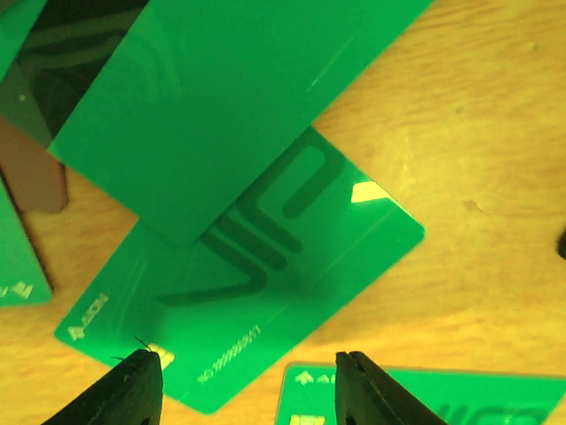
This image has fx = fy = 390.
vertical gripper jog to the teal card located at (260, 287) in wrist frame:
Up by 1.9 centimeters.
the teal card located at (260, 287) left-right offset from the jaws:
Right by 0.3 centimeters.
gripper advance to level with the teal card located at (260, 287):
0.9 centimeters.
